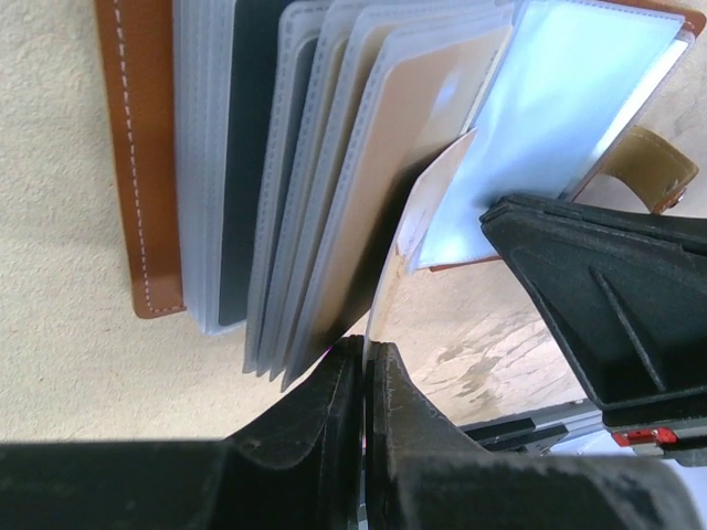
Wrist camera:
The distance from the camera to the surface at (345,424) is 90 millimetres.
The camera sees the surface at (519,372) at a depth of 329 millimetres.
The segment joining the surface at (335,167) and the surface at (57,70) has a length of 55 millimetres.
